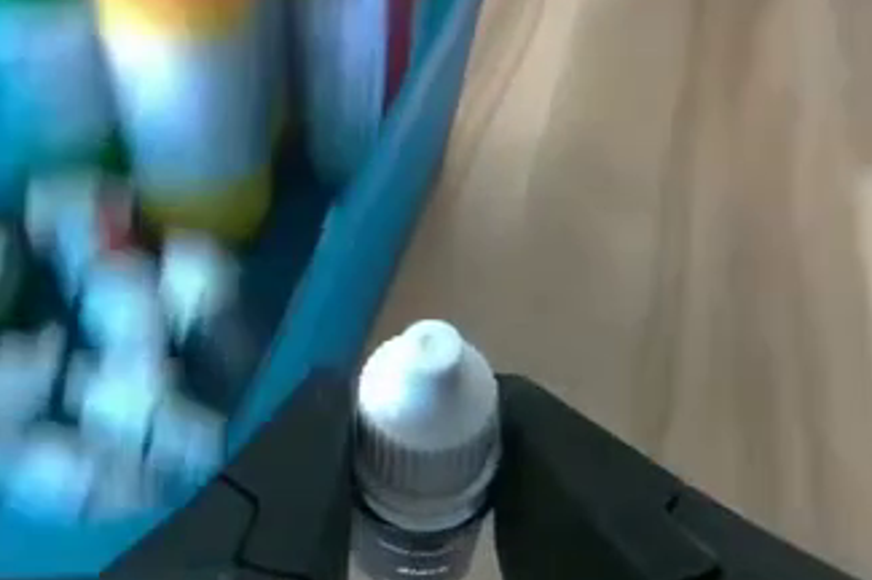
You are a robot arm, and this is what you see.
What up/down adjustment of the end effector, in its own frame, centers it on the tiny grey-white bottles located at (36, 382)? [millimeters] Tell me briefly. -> The gripper should go 28 mm down.
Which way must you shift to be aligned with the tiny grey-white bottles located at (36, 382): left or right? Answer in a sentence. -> In the photo, the tiny grey-white bottles located at (36, 382) is found to the left of the gripper.
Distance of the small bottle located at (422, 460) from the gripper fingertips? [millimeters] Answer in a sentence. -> Right now, the small bottle located at (422, 460) is 23 mm from the gripper tips.
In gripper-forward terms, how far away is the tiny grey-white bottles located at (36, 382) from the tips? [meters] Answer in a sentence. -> Projected onto the approach axis, the distance from the fingertips to the tiny grey-white bottles located at (36, 382) comes to 0.063 m.
